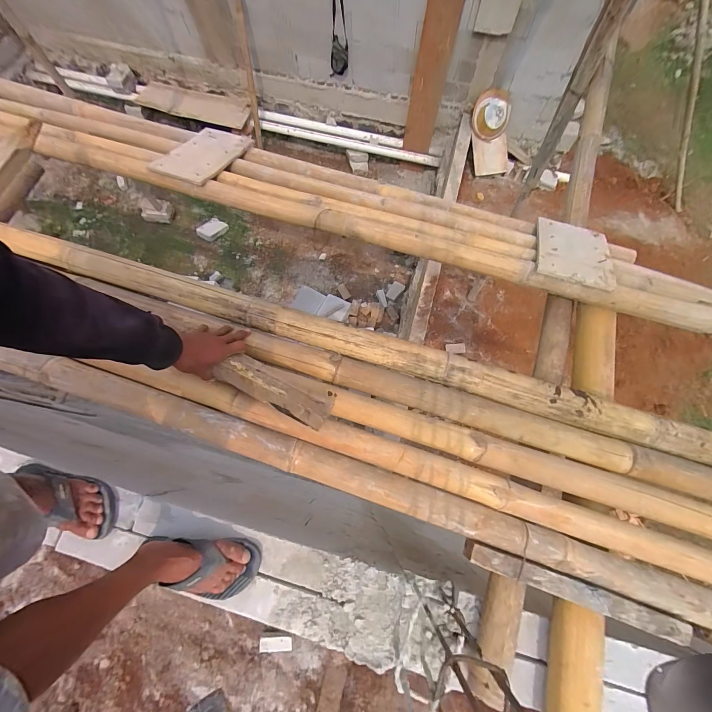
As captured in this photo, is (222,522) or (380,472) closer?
(380,472)

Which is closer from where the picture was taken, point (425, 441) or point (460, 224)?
point (425, 441)

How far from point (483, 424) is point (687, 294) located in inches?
24.61

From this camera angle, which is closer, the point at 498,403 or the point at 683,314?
the point at 498,403

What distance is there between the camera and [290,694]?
204.8 centimetres

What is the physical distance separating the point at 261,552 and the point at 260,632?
6.751 ft

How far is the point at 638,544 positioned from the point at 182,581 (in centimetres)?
86.5

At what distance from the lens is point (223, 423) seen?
2.108 feet

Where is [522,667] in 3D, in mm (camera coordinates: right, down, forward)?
(324, 605, 643)

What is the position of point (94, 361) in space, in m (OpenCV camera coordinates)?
(-0.550, 0.012, 0.696)

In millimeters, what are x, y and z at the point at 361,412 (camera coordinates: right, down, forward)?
(10, 111, 652)

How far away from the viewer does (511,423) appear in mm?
652

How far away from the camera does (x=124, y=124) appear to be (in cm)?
112.6

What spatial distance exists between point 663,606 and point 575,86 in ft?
5.532

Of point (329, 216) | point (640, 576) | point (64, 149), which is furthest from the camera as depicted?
point (64, 149)

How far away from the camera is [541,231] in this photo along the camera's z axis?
85.6 centimetres

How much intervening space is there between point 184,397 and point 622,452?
0.867 m

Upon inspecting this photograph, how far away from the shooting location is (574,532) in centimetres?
61.3

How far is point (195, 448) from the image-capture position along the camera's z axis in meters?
2.280

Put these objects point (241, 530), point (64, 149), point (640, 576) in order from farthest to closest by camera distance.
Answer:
point (64, 149) → point (241, 530) → point (640, 576)

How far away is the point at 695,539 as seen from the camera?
624 millimetres

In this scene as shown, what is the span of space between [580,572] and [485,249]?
0.692 meters

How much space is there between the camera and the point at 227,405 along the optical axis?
65.8 cm
